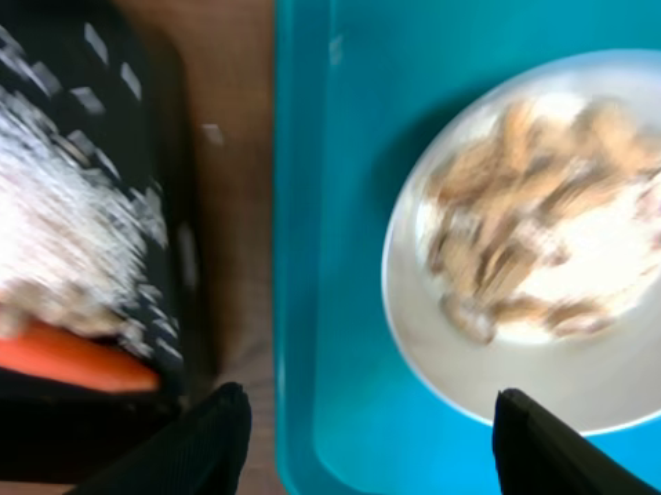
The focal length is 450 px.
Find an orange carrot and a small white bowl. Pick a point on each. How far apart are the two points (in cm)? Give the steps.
Orange carrot: pixel (42, 341), depth ≈ 18.6 cm
Small white bowl: pixel (578, 233), depth ≈ 16.1 cm
Gap in the image plane ≈ 21.8 cm
Depth gap = 18.6 − 16.1 = 2.5 cm
Total distance = √(gap in the image plane² + depth gap²) = √(21.8² + 2.5²) = 21.9 cm
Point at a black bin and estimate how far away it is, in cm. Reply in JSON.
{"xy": [55, 385], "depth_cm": 20.9}
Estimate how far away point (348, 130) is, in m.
0.166
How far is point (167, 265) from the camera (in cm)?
18.9
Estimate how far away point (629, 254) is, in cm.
16.6
